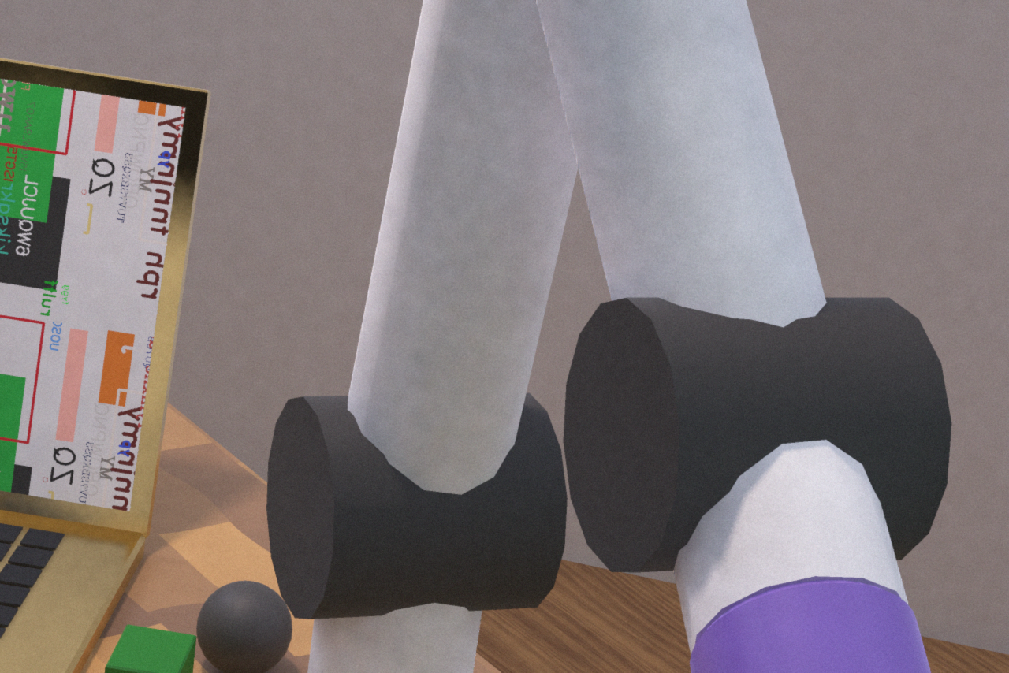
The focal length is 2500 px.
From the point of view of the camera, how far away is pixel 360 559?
2.768 feet

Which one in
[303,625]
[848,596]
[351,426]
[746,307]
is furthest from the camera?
[303,625]

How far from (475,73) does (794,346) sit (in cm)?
14.8

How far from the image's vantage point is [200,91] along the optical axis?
1.107 m

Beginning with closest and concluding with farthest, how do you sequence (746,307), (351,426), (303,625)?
(746,307), (351,426), (303,625)

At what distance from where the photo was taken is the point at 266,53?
124.79 inches

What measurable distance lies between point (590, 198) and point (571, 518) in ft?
8.455

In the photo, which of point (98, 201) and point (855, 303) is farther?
point (98, 201)

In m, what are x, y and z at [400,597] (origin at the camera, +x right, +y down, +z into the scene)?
(-0.036, 0.090, 0.862)

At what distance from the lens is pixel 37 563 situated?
3.559 ft

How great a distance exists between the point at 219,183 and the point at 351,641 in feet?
7.874

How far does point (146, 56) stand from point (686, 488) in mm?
2610

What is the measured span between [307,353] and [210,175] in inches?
10.52

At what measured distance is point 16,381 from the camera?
112.5 cm

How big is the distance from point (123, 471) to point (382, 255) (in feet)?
1.107

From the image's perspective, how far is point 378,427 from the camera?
33.34 inches

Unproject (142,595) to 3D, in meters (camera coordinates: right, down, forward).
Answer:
(-0.159, 0.114, 1.099)

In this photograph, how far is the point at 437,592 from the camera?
2.834 ft

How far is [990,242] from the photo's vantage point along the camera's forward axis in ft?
10.030

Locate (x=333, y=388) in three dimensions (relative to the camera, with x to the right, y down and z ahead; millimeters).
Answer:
(-226, 69, 3299)

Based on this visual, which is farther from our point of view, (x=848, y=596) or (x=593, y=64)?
(x=593, y=64)

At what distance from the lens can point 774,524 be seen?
670mm

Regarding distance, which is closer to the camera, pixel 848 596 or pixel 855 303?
pixel 848 596
